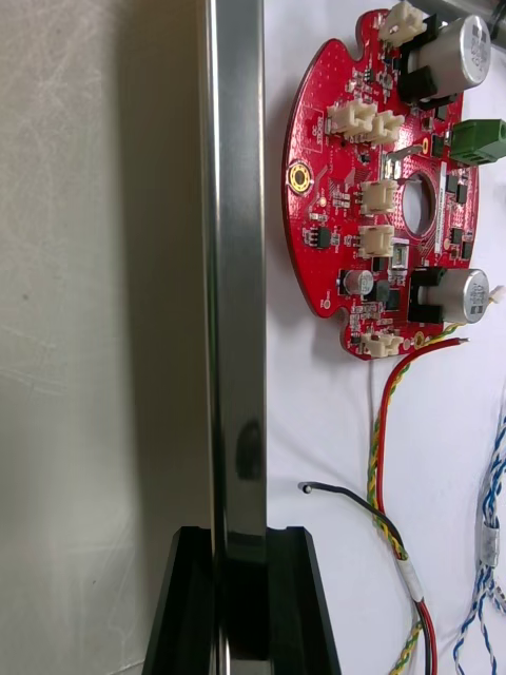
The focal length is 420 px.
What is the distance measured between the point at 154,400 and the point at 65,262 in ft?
0.138

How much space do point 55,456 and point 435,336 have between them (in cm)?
12.9

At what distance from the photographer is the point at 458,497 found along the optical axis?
7.31 inches

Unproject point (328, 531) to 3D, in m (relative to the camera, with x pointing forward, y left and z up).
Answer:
(0.150, -0.031, -0.070)

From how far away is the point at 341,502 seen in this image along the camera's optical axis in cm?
15.1

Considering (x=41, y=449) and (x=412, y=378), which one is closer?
(x=41, y=449)

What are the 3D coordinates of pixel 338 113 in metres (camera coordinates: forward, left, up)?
(0.113, -0.026, 0.061)

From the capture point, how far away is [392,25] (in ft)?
0.387

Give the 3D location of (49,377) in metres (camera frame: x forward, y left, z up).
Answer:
(0.100, 0.047, -0.010)

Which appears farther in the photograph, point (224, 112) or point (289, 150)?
point (289, 150)

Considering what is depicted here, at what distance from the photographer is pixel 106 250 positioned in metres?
0.102

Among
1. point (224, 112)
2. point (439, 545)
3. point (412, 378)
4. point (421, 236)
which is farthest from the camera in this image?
point (439, 545)

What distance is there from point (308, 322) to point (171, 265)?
0.047 meters

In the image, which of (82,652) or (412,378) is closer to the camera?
(82,652)

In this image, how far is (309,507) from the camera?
144 millimetres

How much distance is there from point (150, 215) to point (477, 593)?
0.780ft

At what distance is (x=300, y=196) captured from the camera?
114 millimetres

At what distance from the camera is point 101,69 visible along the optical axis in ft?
0.312

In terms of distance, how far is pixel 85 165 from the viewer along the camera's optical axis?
97mm

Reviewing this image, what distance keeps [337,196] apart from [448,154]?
4.9 centimetres

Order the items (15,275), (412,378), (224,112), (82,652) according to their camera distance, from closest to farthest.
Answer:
(224,112)
(15,275)
(82,652)
(412,378)

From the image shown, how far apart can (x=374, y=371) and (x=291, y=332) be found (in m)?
0.040

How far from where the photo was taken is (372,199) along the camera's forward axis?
123 millimetres
